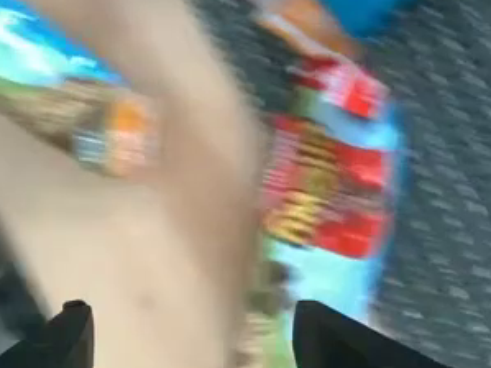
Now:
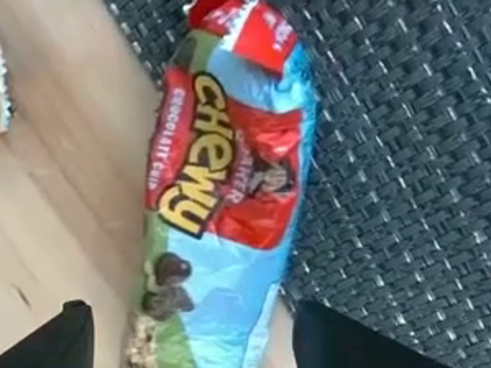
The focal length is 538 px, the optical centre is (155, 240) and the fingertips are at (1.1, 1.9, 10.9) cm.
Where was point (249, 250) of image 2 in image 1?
[346, 258]
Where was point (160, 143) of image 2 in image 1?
[272, 175]
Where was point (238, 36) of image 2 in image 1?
[336, 91]
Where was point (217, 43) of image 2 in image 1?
[318, 96]
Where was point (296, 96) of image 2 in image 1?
[384, 135]
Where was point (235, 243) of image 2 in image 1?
[335, 254]
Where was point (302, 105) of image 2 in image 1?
[390, 143]
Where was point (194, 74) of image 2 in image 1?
[300, 120]
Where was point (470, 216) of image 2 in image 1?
out of view
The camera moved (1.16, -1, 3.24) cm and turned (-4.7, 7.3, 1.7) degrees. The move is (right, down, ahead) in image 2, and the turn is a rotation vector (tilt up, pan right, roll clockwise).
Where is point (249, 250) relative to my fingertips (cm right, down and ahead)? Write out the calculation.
Same point in image 1: (346, 258)
Lens distortion: small
Corrected for the turn = (346, 258) rotated by (4.7, -7.3, -1.7) degrees = (272, 209)
Disparity in y = 209 - 250 = -41 px
Pixels from centre = 209 - 240 = -31 px
Depth = (focal length * move down - pixels from centre * move ahead) / disparity = (538 * (-1) - (-31) * 3.24) / (-41) = (-538 - (-100.44)) / (-41) = -437.56 / (-41) = 10.7 cm
Right of the camera = (x - centre x) * depth / focal length = (249 - 155) * 10.7 / 538 = 1.9 cm
Down from the camera = (y - centre y) * depth / focal length = (250 - 240) * 10.7 / 538 = 0.2 cm
From the fingertips = (right, down, depth) - fingertips = (1.9, 0.2, 10.7) - (1.1, 1.9, 10.9) = (0.8, -1.7, -0.2) cm
Between the fingers? maybe
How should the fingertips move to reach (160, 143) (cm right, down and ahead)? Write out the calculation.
Same point in image 1: (272, 175)
Lens distortion: small
Corrected for the turn = (272, 175) rotated by (4.7, -7.3, -1.7) degrees = (200, 129)
Disparity in x = 200 - 160 = 40 px
Pixels from centre = 200 - 155 = 45 px
Depth = (focal length * move right - pixels from centre * move ahead) / disparity = (538 * 1.16 - 45 * 3.24) / 40 = (624.08 - 145.8) / 40 = 478.28 / 40 = 12.0 cm
Right of the camera = (x - centre x) * depth / focal length = (160 - 155) * 12.0 / 538 = 0.1 cm
Down from the camera = (y - centre y) * depth / focal length = (143 - 240) * 12.0 / 538 = -2.2 cm
From the fingertips = (right, down, depth) - fingertips = (0.1, -2.2, 12.0) - (1.1, 1.9, 10.9) = (-1.0, -4.1, 1.1) cm
Between the fingers? no
